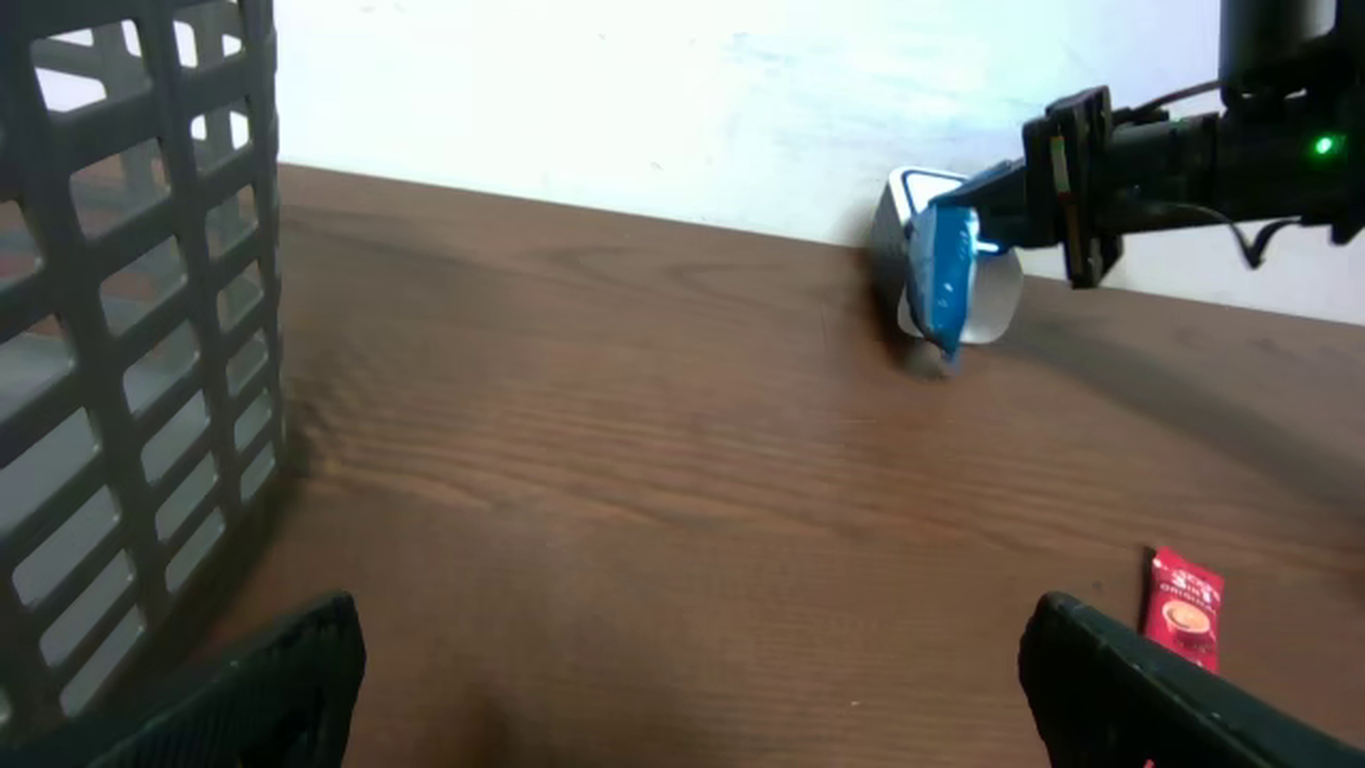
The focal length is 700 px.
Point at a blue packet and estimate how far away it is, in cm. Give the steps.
Location: (945, 227)
Edges: (942, 205), (942, 353)
Size in the image = 353 - 205 = 148 px
Actual size ≈ 9.0 cm
Distance from the camera = focal length × actual size / size in the image = 700 × 9.0 / 148 = 42.6 cm
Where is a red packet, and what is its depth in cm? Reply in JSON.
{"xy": [1182, 600], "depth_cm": 33.0}
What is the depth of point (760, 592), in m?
0.296
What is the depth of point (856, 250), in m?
0.617
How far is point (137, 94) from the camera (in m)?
0.140
